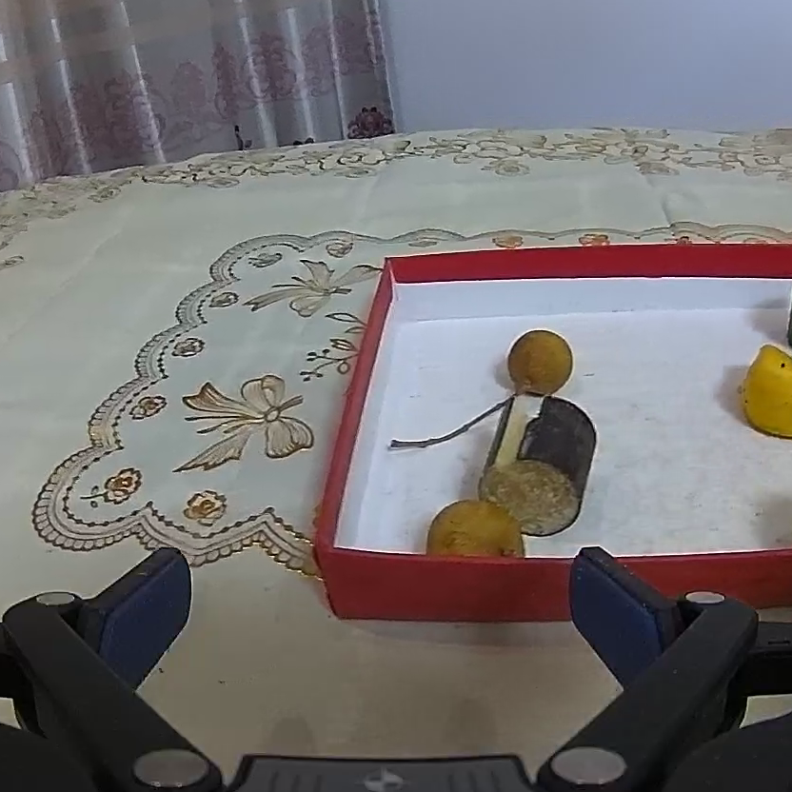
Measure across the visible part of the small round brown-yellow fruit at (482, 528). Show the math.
Actual size ~ 2.7 cm
Edges: (429, 527), (518, 529)
Size in pixels = sqrt((518 - 429)**2 + (529 - 527)**2) = 89 px
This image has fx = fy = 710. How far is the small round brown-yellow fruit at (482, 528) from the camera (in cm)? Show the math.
Distance = focal length * actual size / size in pixels = 710 * 2.7 / 89 = 21.5 cm
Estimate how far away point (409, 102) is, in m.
1.34
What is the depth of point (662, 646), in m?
0.09
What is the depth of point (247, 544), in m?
0.24
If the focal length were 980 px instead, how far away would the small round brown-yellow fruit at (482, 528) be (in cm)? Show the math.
Distance = focal length * actual size / size in pixels = 980 * 2.7 / 89 = 29.7 cm
